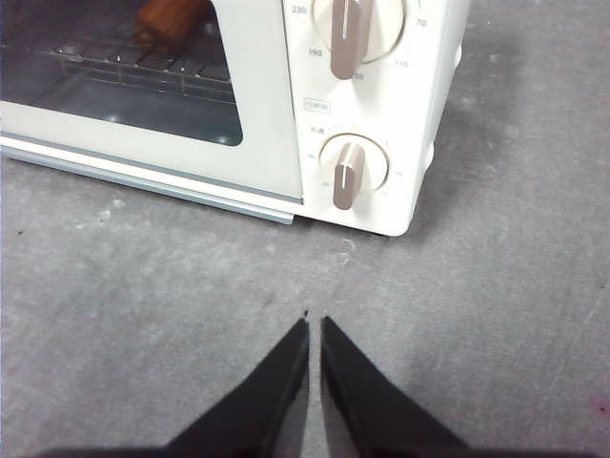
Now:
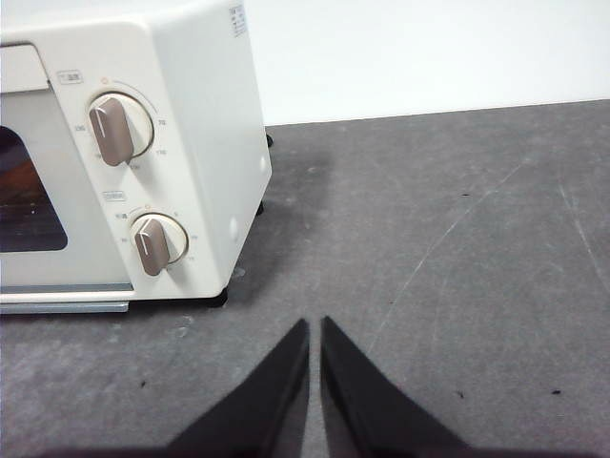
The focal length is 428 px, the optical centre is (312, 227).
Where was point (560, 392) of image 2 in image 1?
out of view
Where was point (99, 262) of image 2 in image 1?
[272, 169]
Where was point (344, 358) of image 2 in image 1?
on the gripper
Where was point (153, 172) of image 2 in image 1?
[379, 86]
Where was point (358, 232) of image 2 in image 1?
[559, 170]
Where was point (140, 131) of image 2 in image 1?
[384, 29]
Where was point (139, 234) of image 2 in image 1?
[342, 165]
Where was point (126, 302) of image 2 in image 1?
[291, 215]
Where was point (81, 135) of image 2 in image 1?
[298, 20]
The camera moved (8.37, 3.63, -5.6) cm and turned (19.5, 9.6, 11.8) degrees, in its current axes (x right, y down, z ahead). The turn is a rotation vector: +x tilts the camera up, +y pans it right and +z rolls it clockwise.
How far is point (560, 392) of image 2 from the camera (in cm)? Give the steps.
Match in image 1: out of view, so can't triangulate
Depth by eye ≈ 24.0 cm
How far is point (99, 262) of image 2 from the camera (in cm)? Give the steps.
Match in image 1: (272, 169)
Lens distortion: small
With the camera's turn undone = (272, 169) rotated by (-19.5, -9.6, -11.8) degrees = (200, 334)
Shift in x = 200 - 99 = 101 px
Pixels from centre = 200 - 312 = -112 px
Depth = (focal length * move right - pixels from centre * move ahead) / shift = (428 * 8.37 - (-112) * (-5.6)) / 101 = (3582.36 - 627.2) / 101 = 2955.16 / 101 = 29.3 cm
